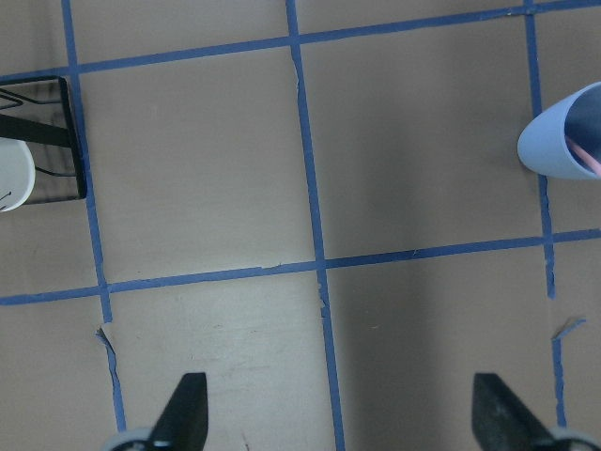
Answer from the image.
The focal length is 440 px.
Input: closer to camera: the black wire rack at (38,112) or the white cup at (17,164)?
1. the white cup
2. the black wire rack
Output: 1
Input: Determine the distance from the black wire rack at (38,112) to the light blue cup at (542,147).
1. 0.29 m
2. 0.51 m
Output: 2
